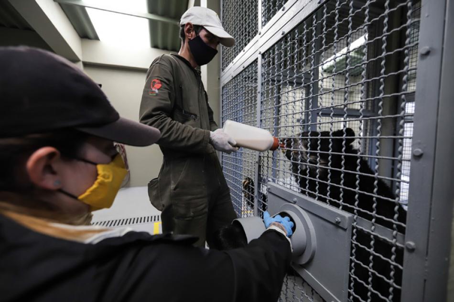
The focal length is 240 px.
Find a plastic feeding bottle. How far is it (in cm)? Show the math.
Position in the image: (251, 136)
Endpoints: (223, 126), (278, 146)
Span in the image = sqrt((278 - 223)^2 + (146 - 126)^2) = 59 px
Actual span ≈ 22.7 cm
Depth = focal length * actual span / span in the image = 240 * 22.7 / 59 = 92.3 cm
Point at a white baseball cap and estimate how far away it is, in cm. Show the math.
Position in the image: (207, 23)
Endpoints: (187, 10), (234, 40)
Span in the image = sqrt((234 - 187)^2 + (40 - 10)^2) = 56 px
Actual span ≈ 24.5 cm
Depth = focal length * actual span / span in the image = 240 * 24.5 / 56 = 105.0 cm
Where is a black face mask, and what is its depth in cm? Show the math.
Position in the image: (201, 51)
Endpoints: (192, 39), (209, 61)
Span in the image = sqrt((209 - 192)^2 + (61 - 39)^2) = 28 px
Actual span ≈ 13.0 cm
Depth = focal length * actual span / span in the image = 240 * 13.0 / 28 = 111.4 cm
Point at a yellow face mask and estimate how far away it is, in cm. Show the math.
Position in the image: (105, 184)
Endpoints: (91, 210), (121, 156)
Span in the image = sqrt((121 - 91)^2 + (210 - 156)^2) = 62 px
Actual span ≈ 13.3 cm
Depth = focal length * actual span / span in the image = 240 * 13.3 / 62 = 51.5 cm
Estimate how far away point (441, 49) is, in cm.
48.7
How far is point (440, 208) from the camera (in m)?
0.504
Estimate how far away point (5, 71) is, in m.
0.428
